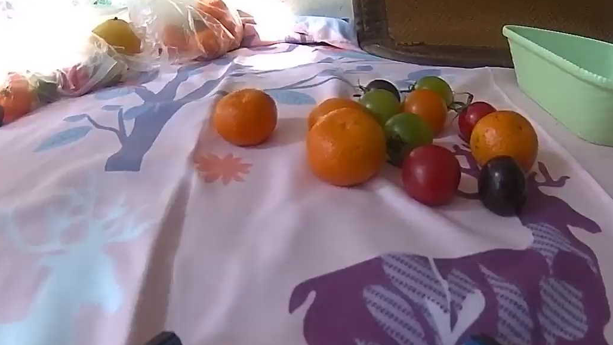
Question: Does the small red tomato @ (429, 169) stretch wider than 7.4 centimeters? True or false?
Answer: false

Question: Work out how far the pink tree-print cloth @ (101, 222) is from the small red tomato @ (429, 169). Give it in cm. Leave out the unit.
Answer: 16.4

Question: Now determine: the small red tomato @ (429, 169) or the pale green rectangular plastic tub @ (604, 91), which is farther from the camera?
Answer: pale green rectangular plastic tub

